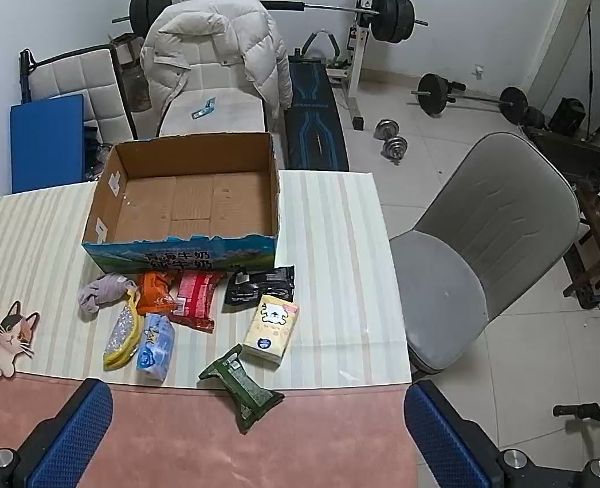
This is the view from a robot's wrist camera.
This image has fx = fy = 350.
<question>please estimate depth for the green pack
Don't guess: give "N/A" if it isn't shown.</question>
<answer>18.9 inches.</answer>
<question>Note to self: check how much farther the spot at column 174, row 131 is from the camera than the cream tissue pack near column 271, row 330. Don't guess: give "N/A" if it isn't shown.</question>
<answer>29.7 inches.</answer>
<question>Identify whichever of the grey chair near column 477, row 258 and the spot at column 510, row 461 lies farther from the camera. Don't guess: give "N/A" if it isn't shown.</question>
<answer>The grey chair near column 477, row 258.</answer>
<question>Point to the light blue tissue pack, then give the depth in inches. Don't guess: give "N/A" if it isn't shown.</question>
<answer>column 154, row 342, 19.5 inches</answer>
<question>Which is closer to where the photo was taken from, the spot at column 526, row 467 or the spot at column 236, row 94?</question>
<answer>The spot at column 526, row 467.</answer>
